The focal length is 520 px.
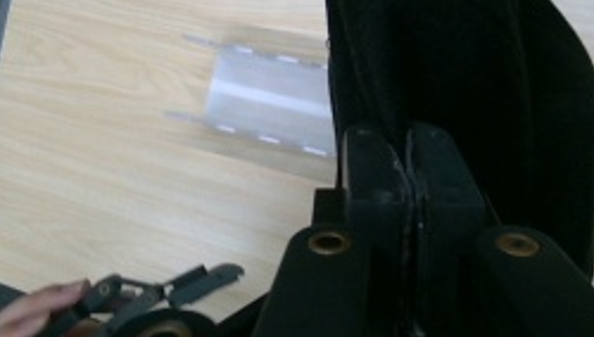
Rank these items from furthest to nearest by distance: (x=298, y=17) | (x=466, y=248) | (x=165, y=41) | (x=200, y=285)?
1. (x=165, y=41)
2. (x=298, y=17)
3. (x=200, y=285)
4. (x=466, y=248)

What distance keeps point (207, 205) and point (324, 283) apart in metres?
0.436

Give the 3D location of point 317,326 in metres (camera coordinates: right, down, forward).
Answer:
(0.002, 0.017, 0.059)

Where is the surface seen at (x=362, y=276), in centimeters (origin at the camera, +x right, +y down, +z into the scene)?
(0.9, 1.4, 6.7)

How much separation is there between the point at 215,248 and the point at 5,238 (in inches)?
9.21

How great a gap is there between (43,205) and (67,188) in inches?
1.31

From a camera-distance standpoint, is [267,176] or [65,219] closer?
[267,176]

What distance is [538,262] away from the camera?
68mm

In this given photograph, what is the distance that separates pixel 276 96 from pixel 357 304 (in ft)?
1.346

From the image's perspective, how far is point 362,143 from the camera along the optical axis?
0.342ft

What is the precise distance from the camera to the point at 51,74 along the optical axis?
0.539m

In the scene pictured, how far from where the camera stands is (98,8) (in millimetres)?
517

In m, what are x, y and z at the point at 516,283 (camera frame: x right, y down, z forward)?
(0.028, 0.015, 0.064)

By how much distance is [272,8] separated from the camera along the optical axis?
0.460 m

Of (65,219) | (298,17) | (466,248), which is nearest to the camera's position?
(466,248)

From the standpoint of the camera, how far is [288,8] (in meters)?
0.455

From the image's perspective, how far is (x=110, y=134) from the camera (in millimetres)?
521

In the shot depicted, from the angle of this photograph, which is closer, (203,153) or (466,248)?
(466,248)

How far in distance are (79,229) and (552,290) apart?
53.7cm

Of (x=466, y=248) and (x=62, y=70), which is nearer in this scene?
(x=466, y=248)

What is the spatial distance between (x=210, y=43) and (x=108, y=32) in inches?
4.37

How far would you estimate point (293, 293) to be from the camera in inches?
2.54

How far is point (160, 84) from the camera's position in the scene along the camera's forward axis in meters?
0.501
